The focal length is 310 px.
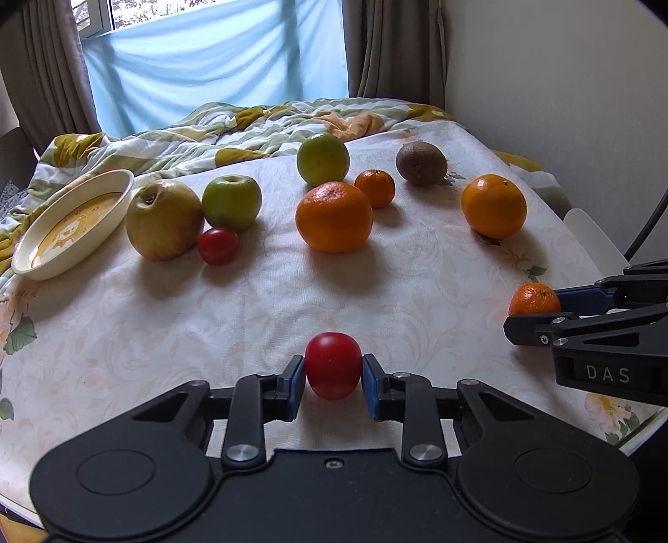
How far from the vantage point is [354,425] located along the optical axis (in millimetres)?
145

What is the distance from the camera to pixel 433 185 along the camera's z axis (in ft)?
0.92

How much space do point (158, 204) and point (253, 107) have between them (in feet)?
3.51

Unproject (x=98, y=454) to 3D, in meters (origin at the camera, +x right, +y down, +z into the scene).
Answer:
(-0.054, 0.037, 0.049)

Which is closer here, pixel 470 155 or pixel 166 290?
pixel 166 290

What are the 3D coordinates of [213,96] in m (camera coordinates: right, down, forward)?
(-0.574, -0.933, 1.190)

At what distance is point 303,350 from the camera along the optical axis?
175 millimetres

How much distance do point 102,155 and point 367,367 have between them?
1027 mm

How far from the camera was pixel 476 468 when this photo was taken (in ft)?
0.17

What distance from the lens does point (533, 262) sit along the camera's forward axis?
21.1 centimetres

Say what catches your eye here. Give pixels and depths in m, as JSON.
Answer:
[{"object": "red tomato", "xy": [333, 364], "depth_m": 0.136}, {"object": "floral tablecloth", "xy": [167, 334], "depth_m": 0.185}, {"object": "rumpled quilt", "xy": [259, 121], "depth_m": 0.952}, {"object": "yellowish apple", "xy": [164, 219], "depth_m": 0.206}, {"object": "small mandarin", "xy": [375, 188], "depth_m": 0.249}, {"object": "kiwi", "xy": [421, 163], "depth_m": 0.264}]

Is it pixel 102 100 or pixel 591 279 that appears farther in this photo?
pixel 102 100

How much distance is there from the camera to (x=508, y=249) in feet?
0.74

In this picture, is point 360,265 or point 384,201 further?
point 384,201

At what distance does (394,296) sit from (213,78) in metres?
1.49

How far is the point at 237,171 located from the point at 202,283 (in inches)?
6.91

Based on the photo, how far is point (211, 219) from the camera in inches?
9.05

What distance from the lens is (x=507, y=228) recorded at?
215mm
